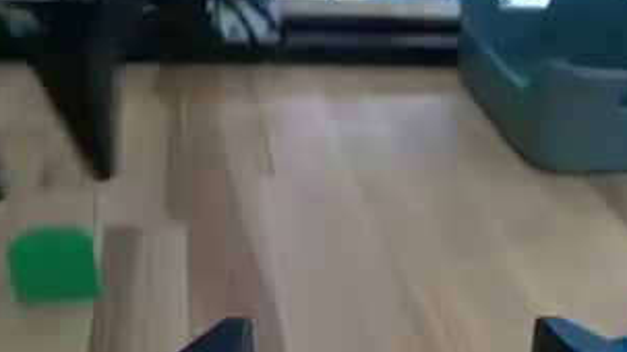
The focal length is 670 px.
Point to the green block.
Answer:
(52, 261)

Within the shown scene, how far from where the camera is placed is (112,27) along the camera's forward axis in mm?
286

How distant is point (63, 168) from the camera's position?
42.0cm

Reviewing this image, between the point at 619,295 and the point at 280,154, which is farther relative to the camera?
the point at 280,154

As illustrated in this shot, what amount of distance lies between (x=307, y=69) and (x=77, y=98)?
308mm

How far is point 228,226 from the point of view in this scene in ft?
1.253

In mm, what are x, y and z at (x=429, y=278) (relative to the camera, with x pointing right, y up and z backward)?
(62, -55, -355)

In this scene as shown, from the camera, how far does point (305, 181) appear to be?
426 millimetres

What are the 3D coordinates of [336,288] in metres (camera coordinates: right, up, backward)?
(0.012, -0.058, -0.343)

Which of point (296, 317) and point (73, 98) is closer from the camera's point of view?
point (73, 98)

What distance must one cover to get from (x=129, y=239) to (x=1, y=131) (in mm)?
149

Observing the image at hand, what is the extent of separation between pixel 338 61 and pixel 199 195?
232mm

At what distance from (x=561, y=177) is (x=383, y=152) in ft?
0.402

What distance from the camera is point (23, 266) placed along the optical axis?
310 mm

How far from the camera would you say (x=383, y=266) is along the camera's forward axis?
361mm

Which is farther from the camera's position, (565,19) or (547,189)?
(565,19)

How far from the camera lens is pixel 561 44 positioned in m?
0.604

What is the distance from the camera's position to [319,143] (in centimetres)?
47.0
